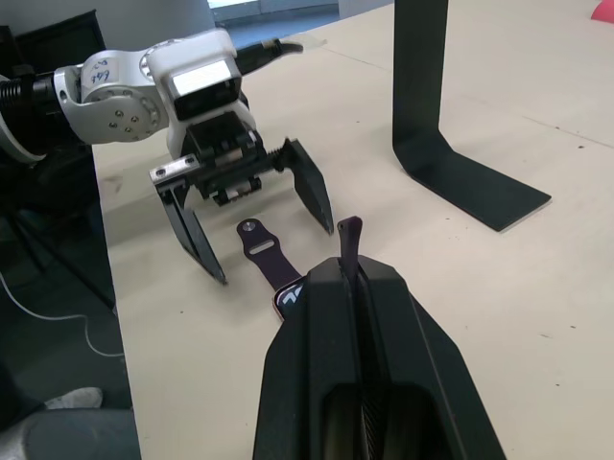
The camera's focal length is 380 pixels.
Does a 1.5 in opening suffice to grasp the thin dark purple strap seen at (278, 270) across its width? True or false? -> true
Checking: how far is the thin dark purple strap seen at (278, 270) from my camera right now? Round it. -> 10 in
